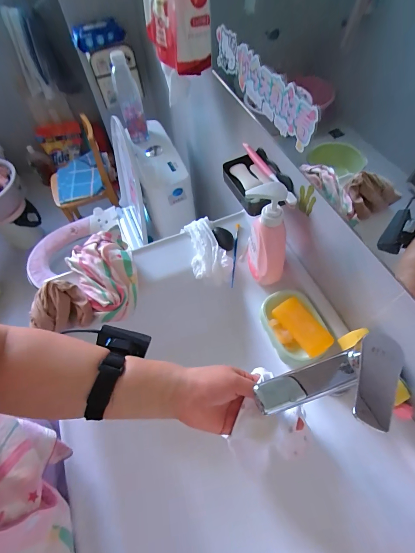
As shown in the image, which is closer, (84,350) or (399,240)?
(84,350)

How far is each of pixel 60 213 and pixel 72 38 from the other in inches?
55.18

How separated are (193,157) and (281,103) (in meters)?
0.837

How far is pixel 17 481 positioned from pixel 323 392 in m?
0.351

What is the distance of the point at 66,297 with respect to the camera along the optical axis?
1.780 feet

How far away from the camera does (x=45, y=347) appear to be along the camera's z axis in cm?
32.9

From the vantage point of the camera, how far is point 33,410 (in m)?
0.322

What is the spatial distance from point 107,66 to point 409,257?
50.26 inches

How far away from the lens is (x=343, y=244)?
1.468 ft

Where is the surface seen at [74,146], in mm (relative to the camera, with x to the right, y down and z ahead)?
(-955, -933, 2038)

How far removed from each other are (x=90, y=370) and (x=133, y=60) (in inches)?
53.76

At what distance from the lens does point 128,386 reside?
1.090 feet

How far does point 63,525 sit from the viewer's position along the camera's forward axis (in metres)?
0.364

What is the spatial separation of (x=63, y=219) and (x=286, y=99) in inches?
91.44

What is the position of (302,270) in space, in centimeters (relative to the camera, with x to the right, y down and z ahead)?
(19.8, -1.3, 59.7)

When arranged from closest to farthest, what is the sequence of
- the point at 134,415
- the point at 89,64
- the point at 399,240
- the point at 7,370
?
the point at 7,370 < the point at 134,415 < the point at 399,240 < the point at 89,64

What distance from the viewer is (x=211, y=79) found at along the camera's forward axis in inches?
23.60

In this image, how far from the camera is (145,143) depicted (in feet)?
3.349

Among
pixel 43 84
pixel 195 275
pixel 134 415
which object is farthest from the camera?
pixel 43 84

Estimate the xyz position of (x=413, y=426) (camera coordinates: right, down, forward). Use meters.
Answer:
(0.291, 0.212, 0.402)

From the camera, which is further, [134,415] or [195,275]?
[195,275]

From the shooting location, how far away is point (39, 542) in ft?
0.960
